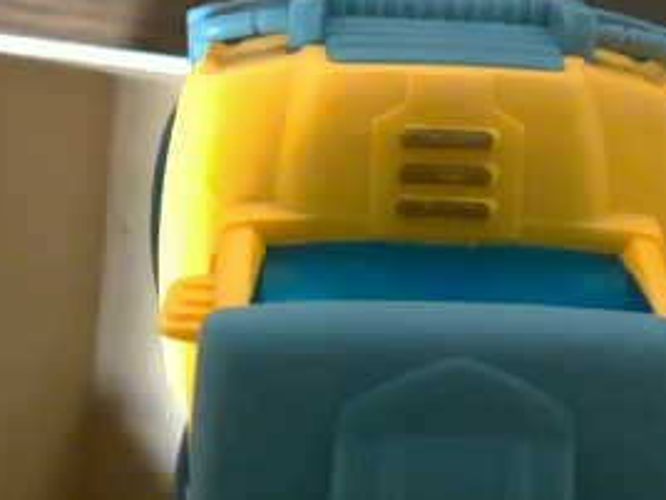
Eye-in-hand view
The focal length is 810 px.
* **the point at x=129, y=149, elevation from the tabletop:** 0mm
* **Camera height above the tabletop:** 242mm
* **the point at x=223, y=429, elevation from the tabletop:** 185mm
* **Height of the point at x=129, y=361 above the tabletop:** 0mm
